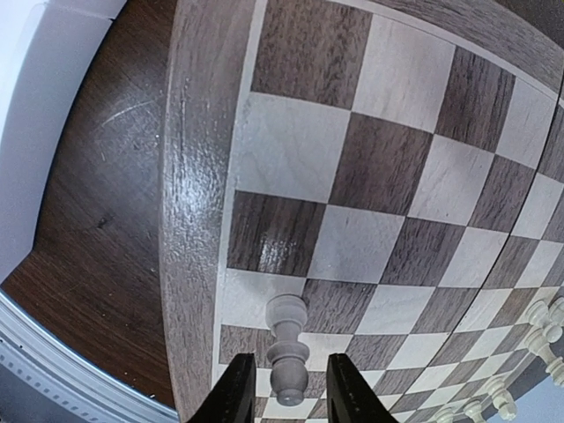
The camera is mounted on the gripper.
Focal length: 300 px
The distance of the board at column 371, row 175 from the spot at pixel column 320, row 216 is about 0.021 meters.
The distance between the lens and the board at column 371, row 175 is 0.092 meters.
The spot at pixel column 90, row 256 sits deeper in the scene than the spot at pixel column 385, row 104, by 0.045 meters.
The camera is separated from the spot at pixel column 64, row 306 by 0.142 meters.
Between the spot at pixel column 166, row 292 and the spot at pixel column 185, row 138, the one lying at greater depth is the spot at pixel column 166, row 292.
The range from the camera to the spot at pixel column 320, row 216 is 0.098 meters.
The spot at pixel column 64, row 306 and the spot at pixel column 166, row 292 are 0.098 meters apart.
